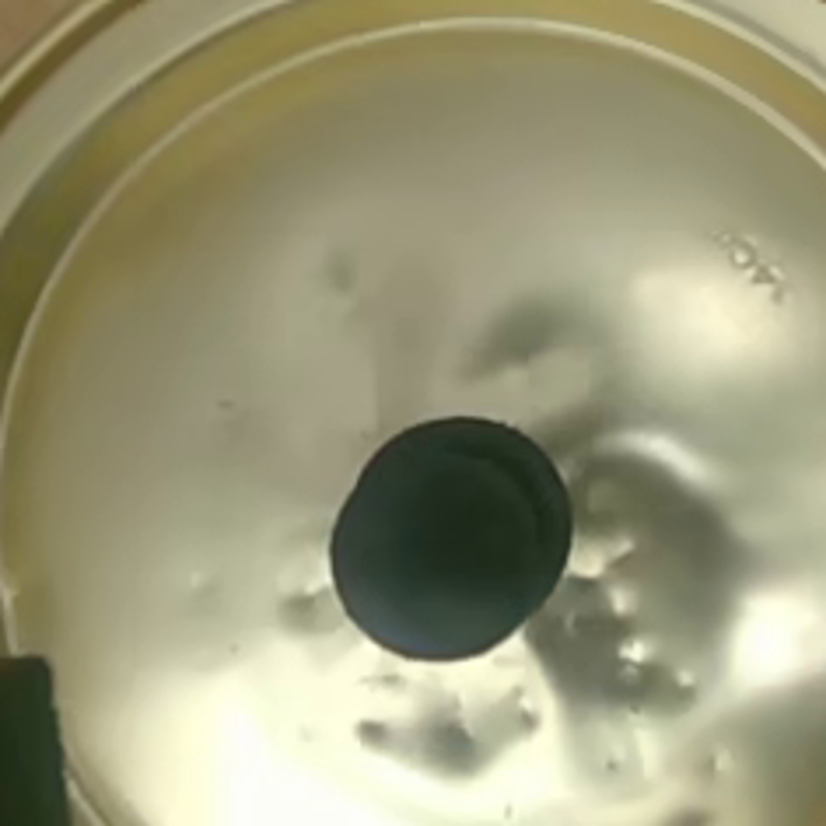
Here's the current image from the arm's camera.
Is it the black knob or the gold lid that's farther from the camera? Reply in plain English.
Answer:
Between the black knob and the gold lid, the object deeper in the scene is the gold lid.
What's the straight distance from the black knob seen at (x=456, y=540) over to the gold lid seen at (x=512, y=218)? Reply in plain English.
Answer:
The gold lid lies at a distance from the black knob of about 48 mm.
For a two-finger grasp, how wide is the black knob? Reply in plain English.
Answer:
For the black knob, the width is 31 mm.
